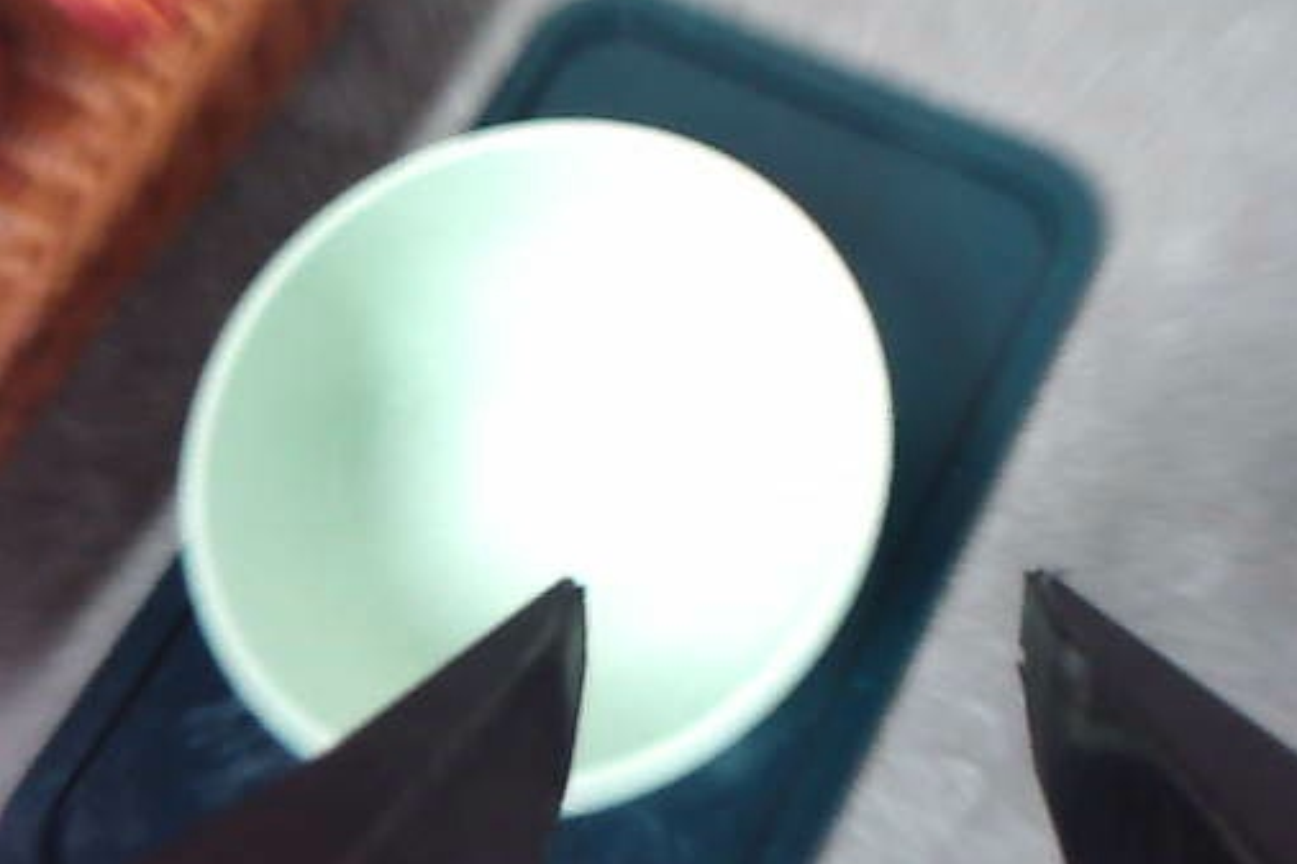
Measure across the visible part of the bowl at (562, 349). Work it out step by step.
Real span ≈ 13.5 cm
Edge pixels: (201, 384), (879, 526)
Apparent span = √((879 - 201)² + (526 - 384)²) = 693 px
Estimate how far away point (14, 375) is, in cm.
26.7
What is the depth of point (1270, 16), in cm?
31.6
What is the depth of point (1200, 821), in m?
0.080
